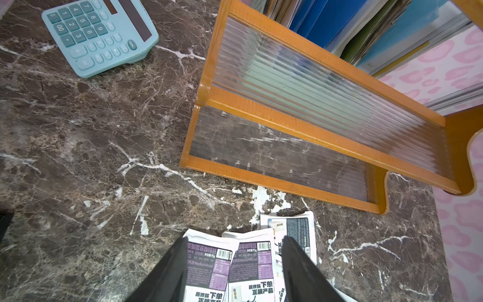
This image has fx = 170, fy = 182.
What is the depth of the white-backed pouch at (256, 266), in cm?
30.6
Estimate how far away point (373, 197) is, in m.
0.43
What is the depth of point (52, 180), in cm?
23.6
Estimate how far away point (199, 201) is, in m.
0.30
